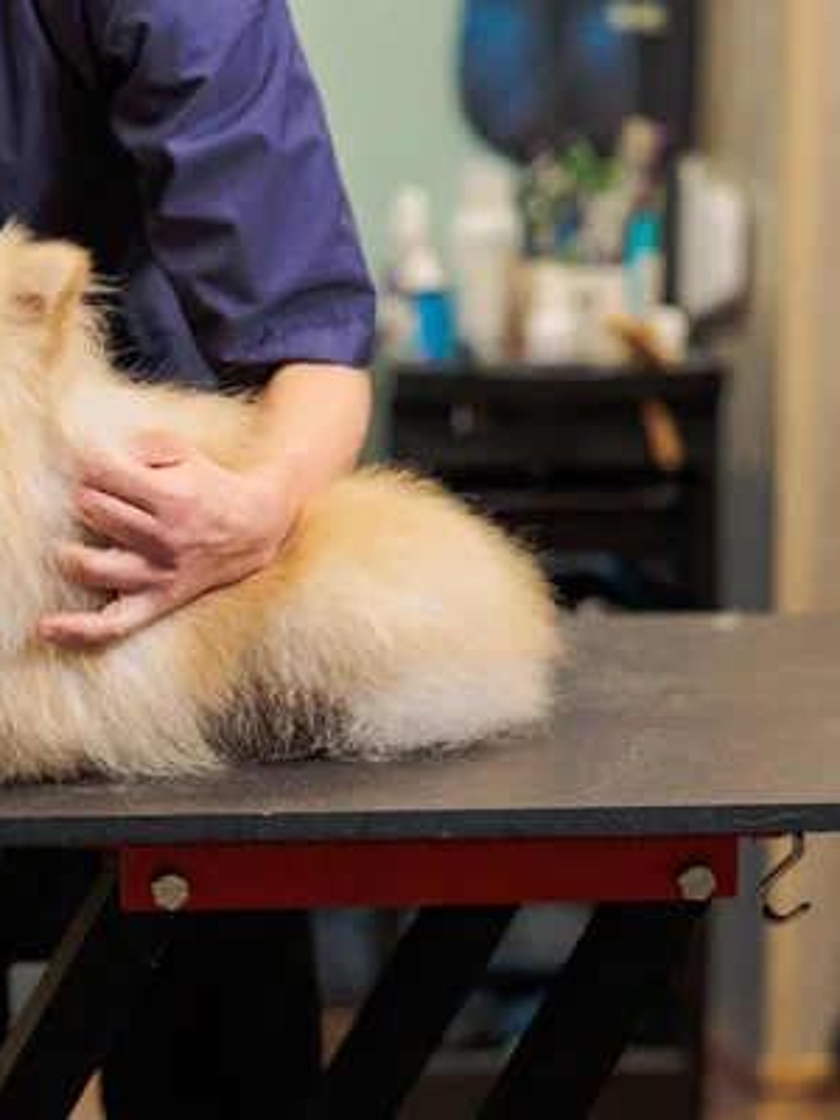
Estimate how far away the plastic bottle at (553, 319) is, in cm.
314.8
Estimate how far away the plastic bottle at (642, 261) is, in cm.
322.4
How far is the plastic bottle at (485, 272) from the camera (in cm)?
323.9
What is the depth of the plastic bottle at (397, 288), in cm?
324.3
